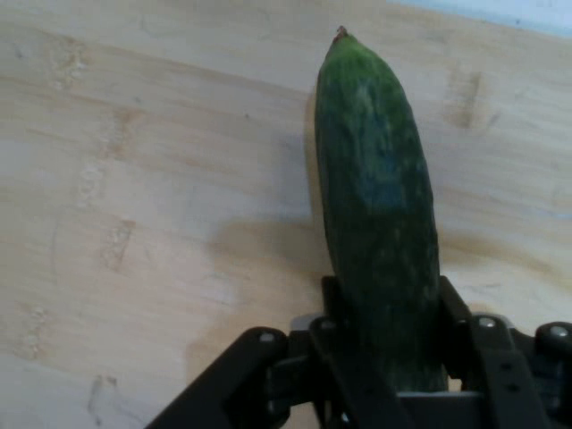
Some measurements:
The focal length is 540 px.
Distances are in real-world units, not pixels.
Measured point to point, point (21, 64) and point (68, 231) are 3 inches apart.
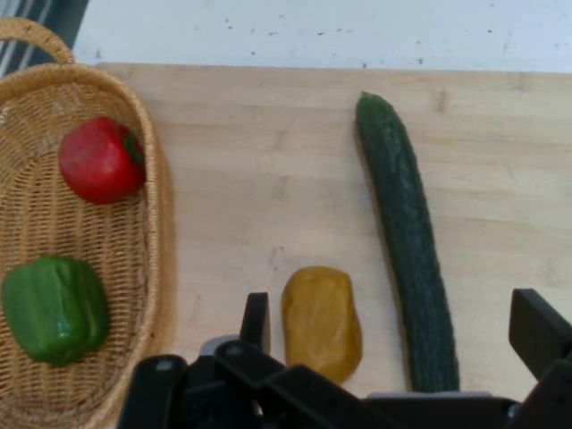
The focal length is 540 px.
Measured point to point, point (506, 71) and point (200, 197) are 12 inches apart.
